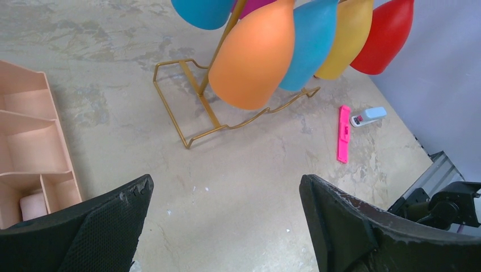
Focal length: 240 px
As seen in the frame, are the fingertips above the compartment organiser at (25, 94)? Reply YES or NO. NO.
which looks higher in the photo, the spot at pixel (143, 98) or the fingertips In the photo, the spot at pixel (143, 98) appears higher than the fingertips.
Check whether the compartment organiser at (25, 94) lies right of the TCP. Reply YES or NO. NO
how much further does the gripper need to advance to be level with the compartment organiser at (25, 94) Roughly 216 mm ahead of the tips.
